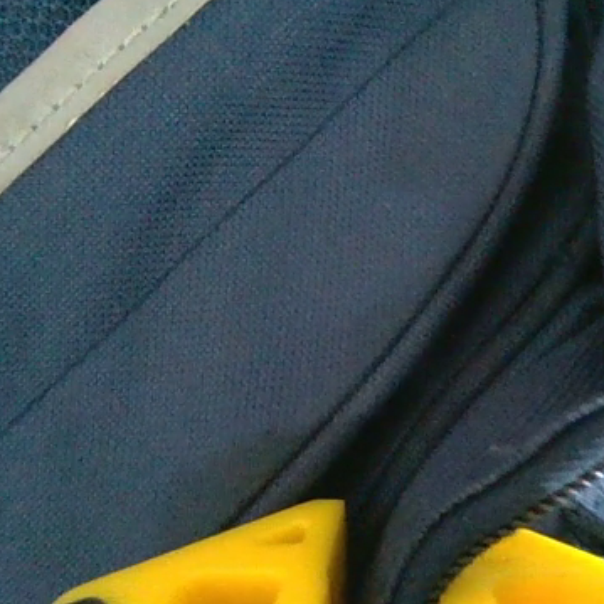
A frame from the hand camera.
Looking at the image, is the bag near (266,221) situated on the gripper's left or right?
Left.
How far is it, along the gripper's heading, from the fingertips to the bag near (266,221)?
29 mm.
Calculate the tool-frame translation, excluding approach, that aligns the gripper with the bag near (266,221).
19 mm to the left and 37 mm up.
